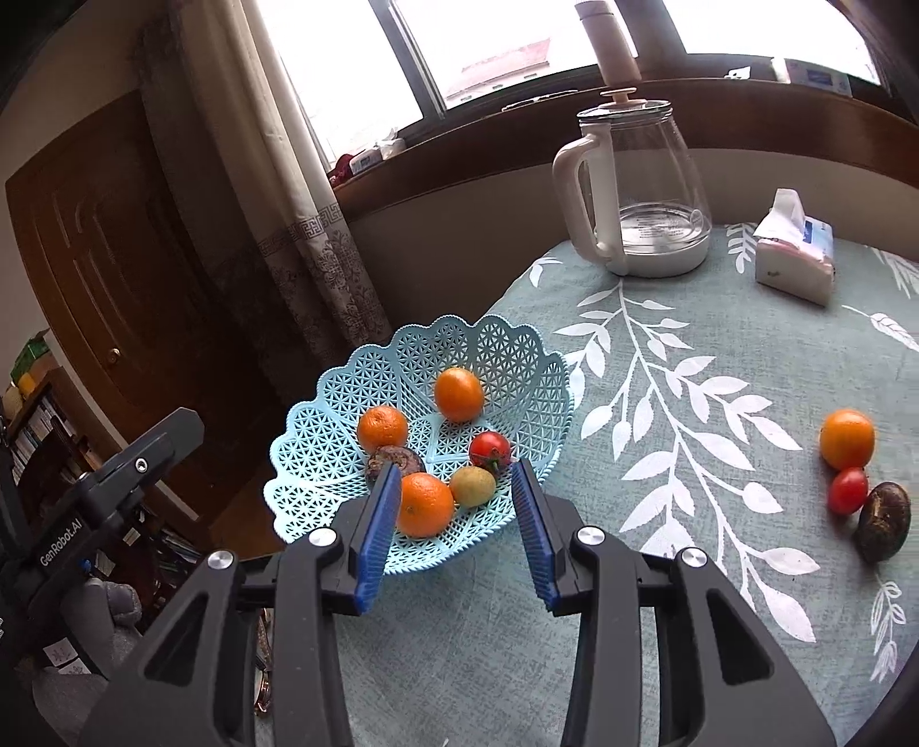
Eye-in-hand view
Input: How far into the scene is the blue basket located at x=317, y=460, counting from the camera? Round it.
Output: around 0.25 m
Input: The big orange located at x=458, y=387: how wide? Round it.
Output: around 0.04 m
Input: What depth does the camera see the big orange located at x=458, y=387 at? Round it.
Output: around 0.26 m
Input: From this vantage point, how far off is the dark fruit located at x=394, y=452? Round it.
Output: around 0.24 m
